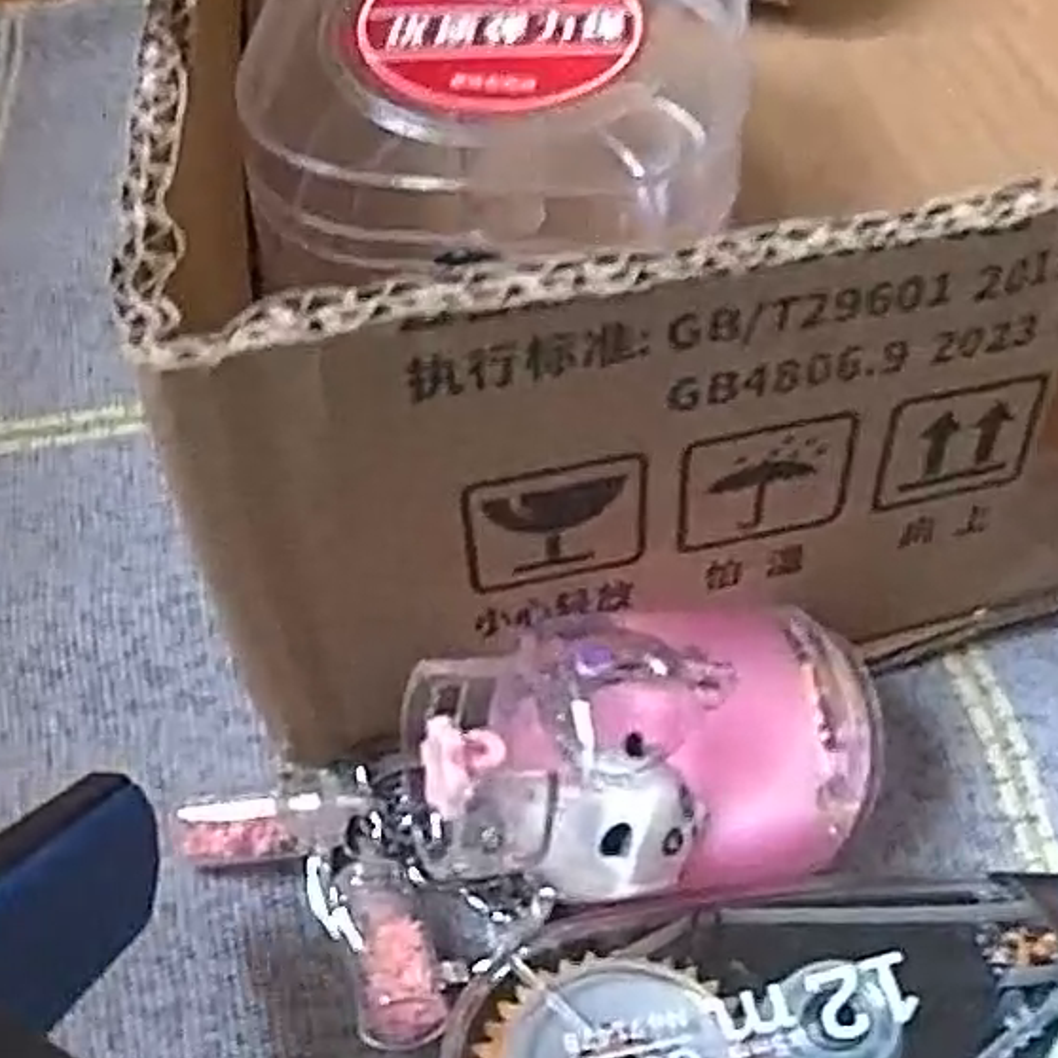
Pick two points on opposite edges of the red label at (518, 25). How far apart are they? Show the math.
Physical size ≈ 4.3 cm
Edge pixels: (353, 25), (643, 25)
Apparent size = 643 - 353 = 290 px
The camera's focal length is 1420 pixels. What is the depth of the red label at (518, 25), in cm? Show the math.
Depth = focal length × physical size / apparent size = 1420 × 4.3 / 290 = 21.1 cm
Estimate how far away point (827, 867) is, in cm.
16.8
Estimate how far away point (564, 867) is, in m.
0.155
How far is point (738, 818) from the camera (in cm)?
16.0
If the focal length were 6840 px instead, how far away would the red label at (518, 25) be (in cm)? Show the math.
Depth = focal length × physical size / apparent size = 6840 × 4.3 / 290 = 101.4 cm
